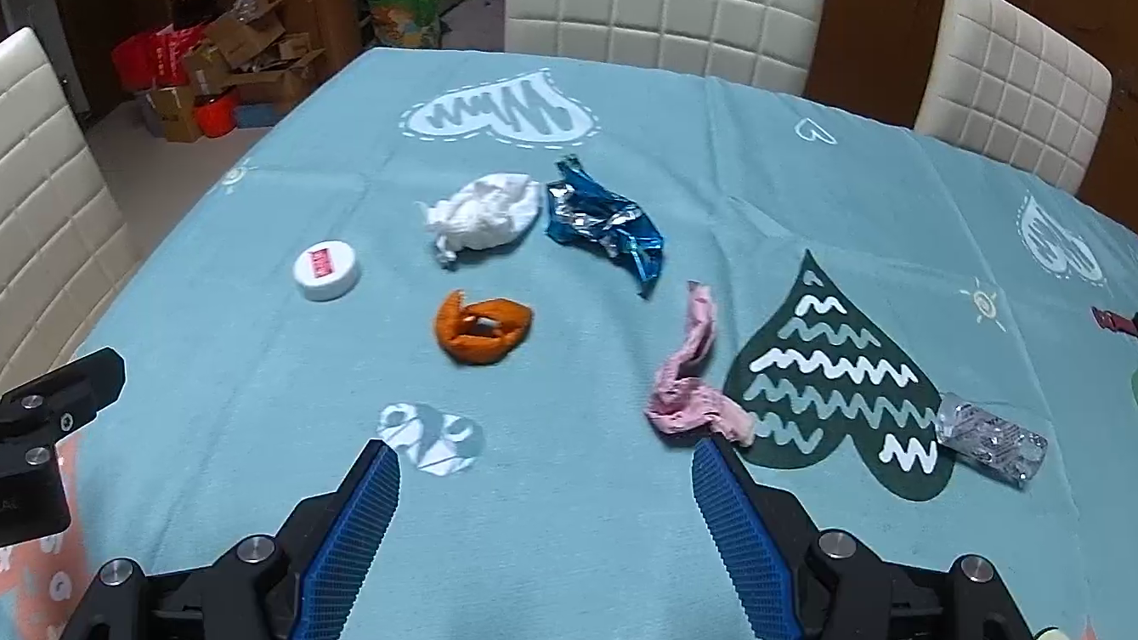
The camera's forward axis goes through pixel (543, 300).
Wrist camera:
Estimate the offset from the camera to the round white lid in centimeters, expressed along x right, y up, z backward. (-12.4, 2.1, -27.9)
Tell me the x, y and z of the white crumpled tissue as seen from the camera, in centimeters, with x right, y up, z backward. (-3.2, 5.1, -28.8)
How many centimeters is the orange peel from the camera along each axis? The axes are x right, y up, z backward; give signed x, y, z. (-3.2, -1.0, -25.8)
